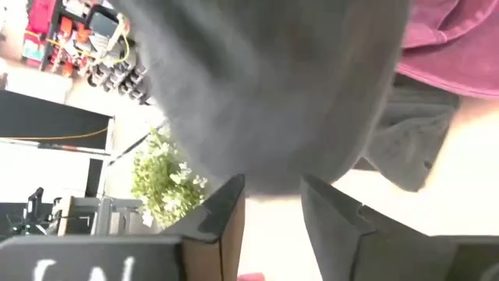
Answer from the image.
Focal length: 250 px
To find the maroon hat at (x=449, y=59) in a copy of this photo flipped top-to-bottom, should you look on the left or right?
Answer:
right
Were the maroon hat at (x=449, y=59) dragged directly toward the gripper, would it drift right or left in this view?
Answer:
left
